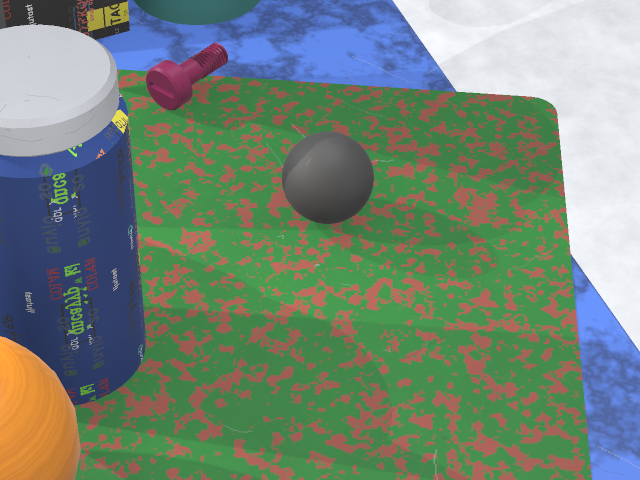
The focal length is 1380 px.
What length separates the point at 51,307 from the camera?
18.77 inches

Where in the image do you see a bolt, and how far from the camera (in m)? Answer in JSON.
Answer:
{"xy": [181, 78], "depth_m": 0.646}

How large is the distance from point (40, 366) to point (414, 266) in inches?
7.37

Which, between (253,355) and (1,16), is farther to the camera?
(1,16)

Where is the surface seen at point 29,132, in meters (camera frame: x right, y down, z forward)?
(-0.091, -0.034, 0.429)

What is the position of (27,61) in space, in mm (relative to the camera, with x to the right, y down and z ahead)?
(-96, -58, 451)

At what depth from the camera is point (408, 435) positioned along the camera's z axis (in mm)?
514

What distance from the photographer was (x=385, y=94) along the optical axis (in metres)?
0.674

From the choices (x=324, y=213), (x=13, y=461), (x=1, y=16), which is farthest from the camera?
(x=1, y=16)

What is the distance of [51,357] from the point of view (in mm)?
493

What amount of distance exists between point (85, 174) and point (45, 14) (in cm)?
25.4

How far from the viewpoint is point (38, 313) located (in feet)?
1.569

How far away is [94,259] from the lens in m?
0.471

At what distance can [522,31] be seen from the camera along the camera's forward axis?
1.820 m

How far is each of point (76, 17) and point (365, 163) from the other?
0.191 metres

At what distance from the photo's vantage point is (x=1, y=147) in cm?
43.3

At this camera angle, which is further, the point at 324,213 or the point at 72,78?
the point at 324,213

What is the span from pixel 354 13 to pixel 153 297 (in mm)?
234
